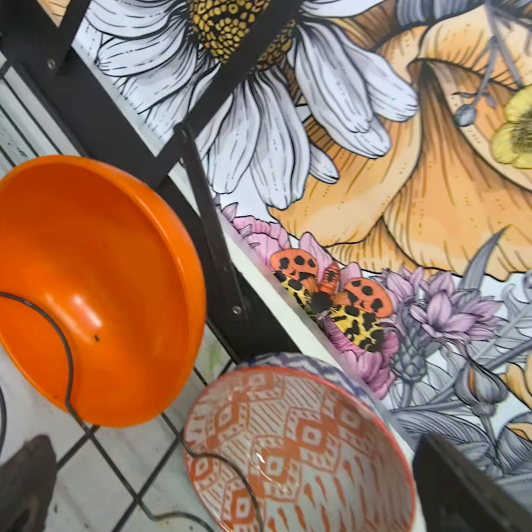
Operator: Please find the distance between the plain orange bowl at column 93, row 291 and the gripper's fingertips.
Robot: approx. 11.7 cm
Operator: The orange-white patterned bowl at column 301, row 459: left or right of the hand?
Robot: right
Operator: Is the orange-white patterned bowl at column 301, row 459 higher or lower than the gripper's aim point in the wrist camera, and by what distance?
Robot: 11.9 cm down
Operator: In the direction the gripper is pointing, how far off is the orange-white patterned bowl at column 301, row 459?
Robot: approx. 8.1 cm
